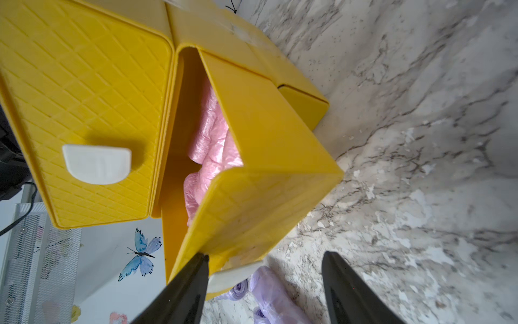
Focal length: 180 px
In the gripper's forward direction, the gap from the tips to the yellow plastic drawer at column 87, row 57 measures 0.039 meters.
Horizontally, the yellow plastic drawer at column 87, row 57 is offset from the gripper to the left.
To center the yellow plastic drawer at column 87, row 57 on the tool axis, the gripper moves 0.088 meters left and 0.090 meters up.
